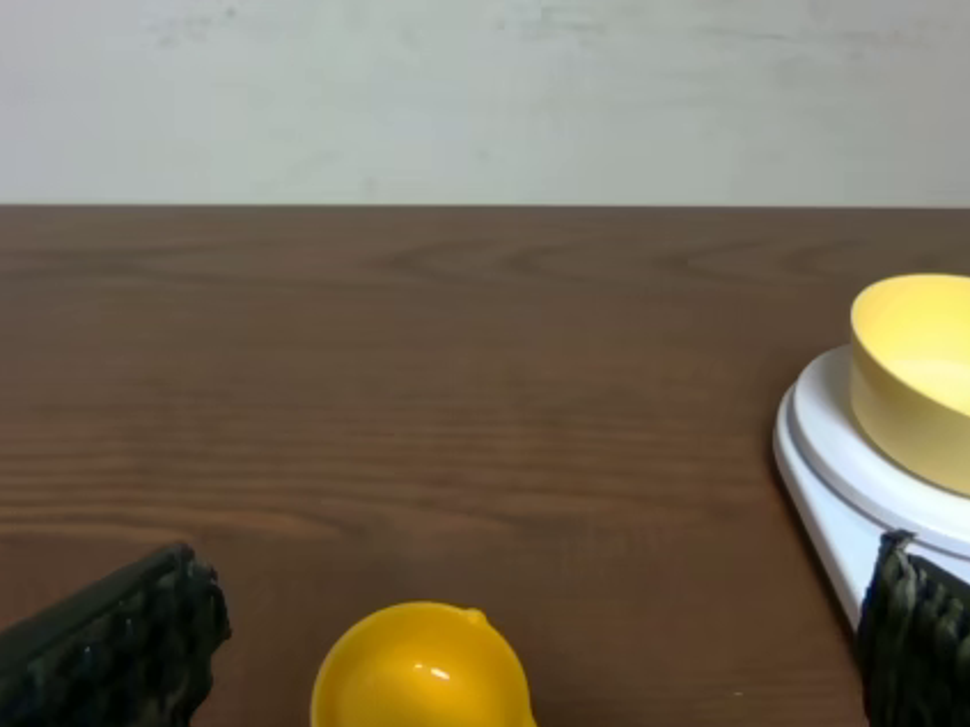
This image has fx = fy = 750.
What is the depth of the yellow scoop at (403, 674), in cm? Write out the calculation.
Real size: about 6.1 cm
Endpoints: (319, 674), (521, 674)
Size in the image = 521 - 319 = 202 px
Depth = focal length * real size / size in the image = 750 * 6.1 / 202 = 22.6 cm
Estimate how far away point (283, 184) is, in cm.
58.6
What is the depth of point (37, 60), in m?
0.524
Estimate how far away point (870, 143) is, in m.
0.614
